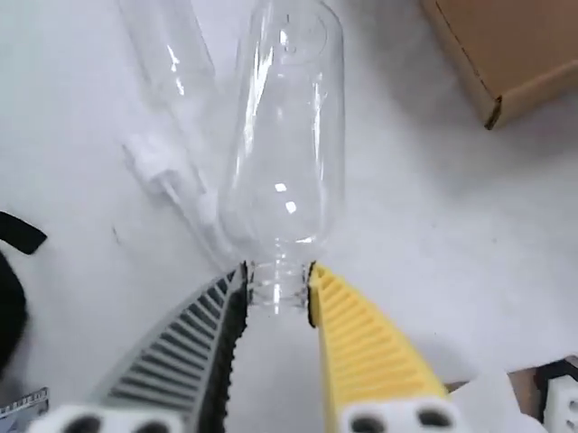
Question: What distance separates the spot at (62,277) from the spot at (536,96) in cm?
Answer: About 31.6 cm

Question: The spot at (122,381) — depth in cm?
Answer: About 8.4 cm

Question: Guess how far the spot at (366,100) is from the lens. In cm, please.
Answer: About 22.7 cm

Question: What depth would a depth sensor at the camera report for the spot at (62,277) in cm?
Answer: About 30.2 cm

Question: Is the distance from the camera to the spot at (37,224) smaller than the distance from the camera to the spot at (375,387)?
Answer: No

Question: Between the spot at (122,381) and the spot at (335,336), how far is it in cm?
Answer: About 5.1 cm

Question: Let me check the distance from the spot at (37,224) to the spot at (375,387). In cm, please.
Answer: About 31.1 cm

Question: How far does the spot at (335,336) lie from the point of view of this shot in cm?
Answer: About 10.4 cm

